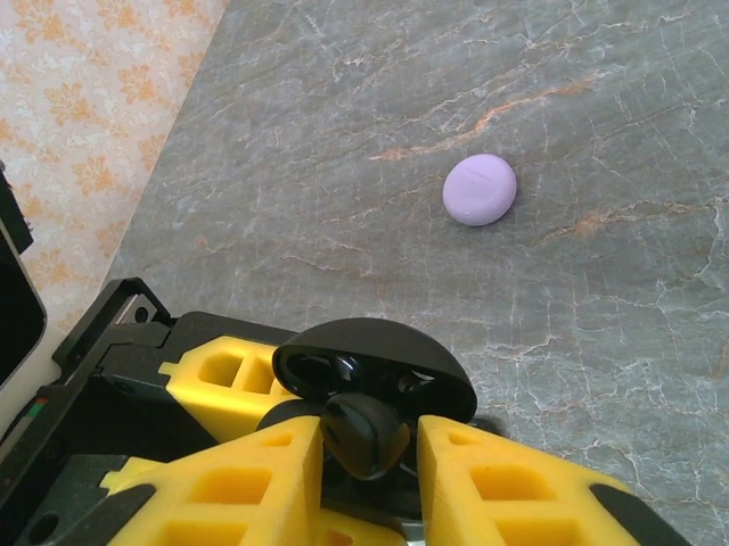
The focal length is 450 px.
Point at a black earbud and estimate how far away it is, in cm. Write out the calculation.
Pixel: (365, 436)
Endpoints: (329, 399), (395, 465)
Size in pixels = √((395 - 329)² + (465 - 399)²) = 93 px
Physical size ≈ 1.9 cm
Depth = focal length · physical size / size in pixels = 450 · 1.9 / 93 = 9.2 cm
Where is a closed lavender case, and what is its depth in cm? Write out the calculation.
Pixel: (480, 189)
Endpoints: (452, 217), (507, 162)
Size in pixels = √((507 - 452)² + (217 - 162)²) = 78 px
Physical size ≈ 4.9 cm
Depth = focal length · physical size / size in pixels = 450 · 4.9 / 78 = 28.3 cm
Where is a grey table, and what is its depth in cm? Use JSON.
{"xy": [592, 341], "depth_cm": 24.6}
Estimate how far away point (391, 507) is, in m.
0.091
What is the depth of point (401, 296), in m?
0.322
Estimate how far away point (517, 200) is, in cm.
29.5
